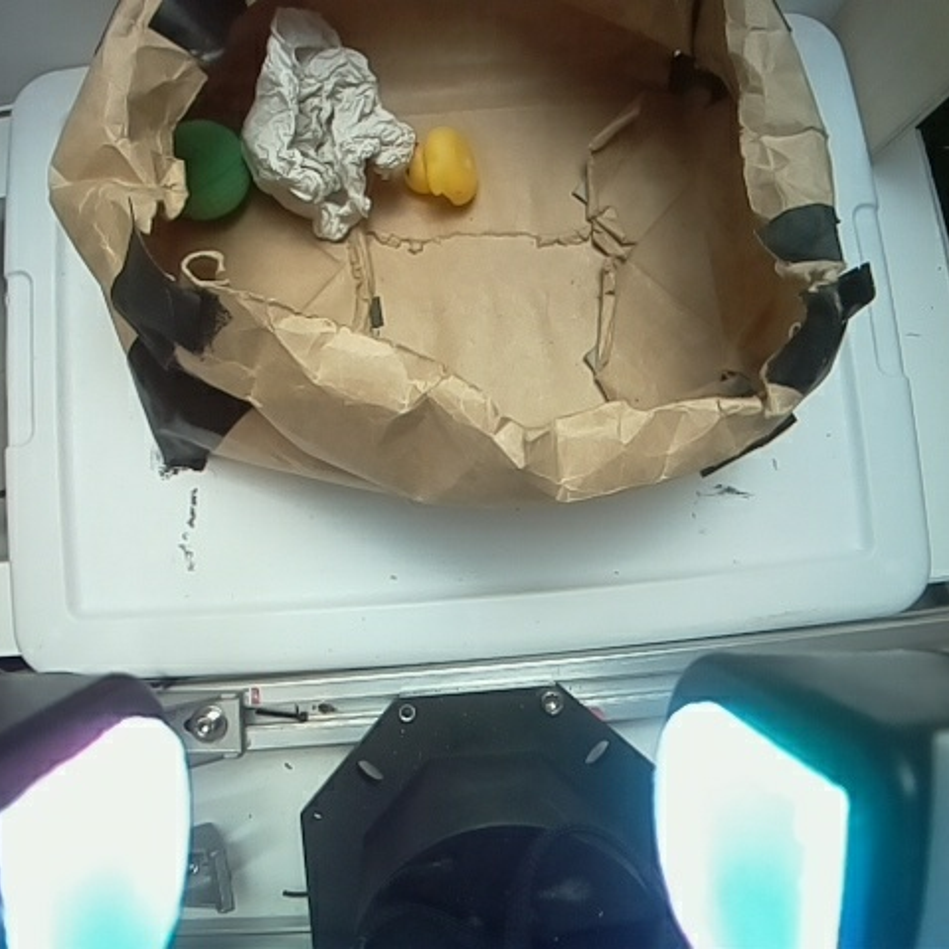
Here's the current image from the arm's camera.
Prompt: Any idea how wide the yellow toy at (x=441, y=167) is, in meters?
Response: 0.030 m

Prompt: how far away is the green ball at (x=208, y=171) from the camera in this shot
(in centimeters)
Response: 28.0 cm

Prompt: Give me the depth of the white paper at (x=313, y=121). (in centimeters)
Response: 27.0 cm

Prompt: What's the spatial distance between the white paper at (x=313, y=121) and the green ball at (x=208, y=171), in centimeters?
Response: 5.1 cm

